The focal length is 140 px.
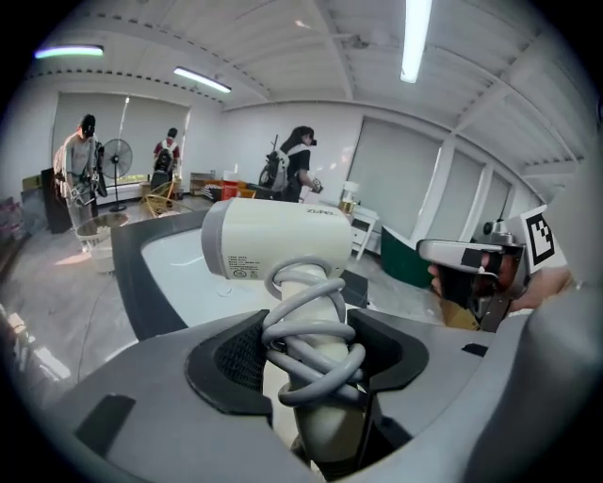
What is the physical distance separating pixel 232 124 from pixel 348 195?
189.52 inches

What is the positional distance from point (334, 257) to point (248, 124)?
4.513 meters

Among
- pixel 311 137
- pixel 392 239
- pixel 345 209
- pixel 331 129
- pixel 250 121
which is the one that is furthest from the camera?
pixel 250 121

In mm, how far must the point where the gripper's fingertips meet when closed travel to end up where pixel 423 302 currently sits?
2388

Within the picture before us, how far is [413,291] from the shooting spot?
5.969 ft

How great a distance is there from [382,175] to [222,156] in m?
4.304

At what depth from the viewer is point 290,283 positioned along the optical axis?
0.290 ft

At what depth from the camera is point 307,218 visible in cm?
10.0

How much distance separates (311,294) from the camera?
7.8cm

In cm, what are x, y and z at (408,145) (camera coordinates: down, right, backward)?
(-184.1, 196.9, -211.1)

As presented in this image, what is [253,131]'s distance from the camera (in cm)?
300.2

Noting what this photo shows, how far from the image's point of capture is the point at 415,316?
1359 mm

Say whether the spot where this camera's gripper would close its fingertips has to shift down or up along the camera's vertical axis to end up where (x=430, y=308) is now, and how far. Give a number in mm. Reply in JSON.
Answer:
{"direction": "down", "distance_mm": 890}

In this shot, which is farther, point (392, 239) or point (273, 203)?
point (392, 239)

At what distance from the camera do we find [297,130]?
128.2 cm

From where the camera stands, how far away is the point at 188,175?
3.269 metres

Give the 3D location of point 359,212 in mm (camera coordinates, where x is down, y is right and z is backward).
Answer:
(-480, 905, -2346)

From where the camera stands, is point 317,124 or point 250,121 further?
point 250,121

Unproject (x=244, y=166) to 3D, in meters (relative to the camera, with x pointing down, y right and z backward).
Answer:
(-1.966, -1.647, -3.357)

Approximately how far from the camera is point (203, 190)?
11.043 feet

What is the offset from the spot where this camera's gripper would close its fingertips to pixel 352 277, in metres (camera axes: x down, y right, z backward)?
(0.065, 0.139, -0.324)

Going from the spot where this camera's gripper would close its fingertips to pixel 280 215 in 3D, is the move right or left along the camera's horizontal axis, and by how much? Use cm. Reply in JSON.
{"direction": "left", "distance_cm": 2.6}

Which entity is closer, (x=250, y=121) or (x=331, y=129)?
(x=331, y=129)

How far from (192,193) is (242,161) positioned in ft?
6.037

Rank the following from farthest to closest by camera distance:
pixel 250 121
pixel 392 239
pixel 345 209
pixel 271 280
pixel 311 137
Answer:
pixel 250 121, pixel 392 239, pixel 311 137, pixel 345 209, pixel 271 280

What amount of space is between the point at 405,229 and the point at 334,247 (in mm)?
3151

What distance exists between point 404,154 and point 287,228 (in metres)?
3.282
